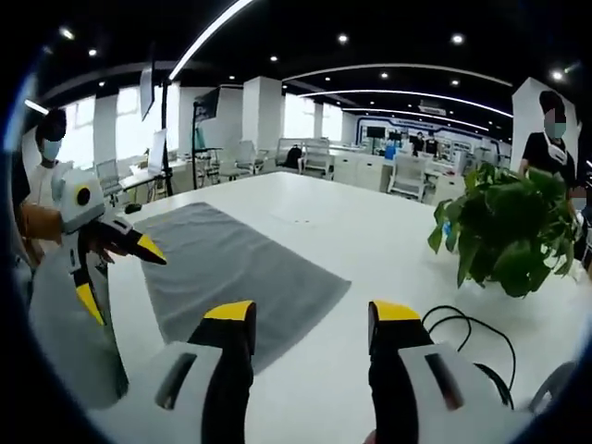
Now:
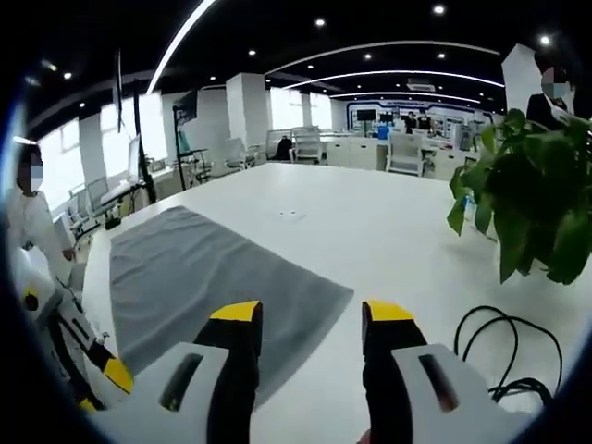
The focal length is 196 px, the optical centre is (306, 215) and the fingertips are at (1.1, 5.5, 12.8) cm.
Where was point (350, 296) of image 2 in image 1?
[349, 286]
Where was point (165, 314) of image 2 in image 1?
[203, 291]
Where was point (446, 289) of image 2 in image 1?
[419, 290]
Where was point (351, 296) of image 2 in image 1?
[349, 286]
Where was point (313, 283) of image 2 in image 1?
[321, 274]
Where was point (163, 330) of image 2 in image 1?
[203, 303]
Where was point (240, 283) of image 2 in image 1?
[268, 271]
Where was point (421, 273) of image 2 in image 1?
[401, 276]
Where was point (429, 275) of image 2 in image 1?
[407, 279]
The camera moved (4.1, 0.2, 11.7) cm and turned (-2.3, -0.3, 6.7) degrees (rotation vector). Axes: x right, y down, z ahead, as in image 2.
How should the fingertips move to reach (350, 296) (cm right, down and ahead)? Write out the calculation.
In image 1: (349, 286)
Lens distortion: small
With the camera's turn undone = (349, 286) rotated by (2.3, 0.3, -6.7) degrees = (357, 272)
Shift in y = 272 - 296 = -24 px
Pixels from centre = 272 - 215 = 57 px
Depth = (focal length × move down - pixels from centre × move ahead) / shift = (196 × 0.2 - 57 × 11.7) / (-24) = (39.2 - 666.9) / (-24) = -627.7 / (-24) = 26.2 cm
Right of the camera ≈ 6.5 cm
Down from the camera ≈ 11.9 cm
Offset = (right, down, depth) - fingertips = (6.5, 11.9, 26.2) - (1.1, 5.5, 12.8) = (5.4, 6.4, 13.4) cm
Would the fingertips close on that exact spot? no
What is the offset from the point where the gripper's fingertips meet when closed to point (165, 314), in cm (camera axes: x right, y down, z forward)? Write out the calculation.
In image 1: (203, 291)
Lens distortion: too large to triangulate
Depth by eye ≈ 21.4 cm
Right of the camera ≈ -21.9 cm
Down from the camera ≈ 15.5 cm
Offset = (right, down, depth) - fingertips = (-21.9, 15.5, 21.4) - (1.1, 5.5, 12.8) = (-23.0, 10.0, 8.6) cm
Would the fingertips close on that exact spot? no
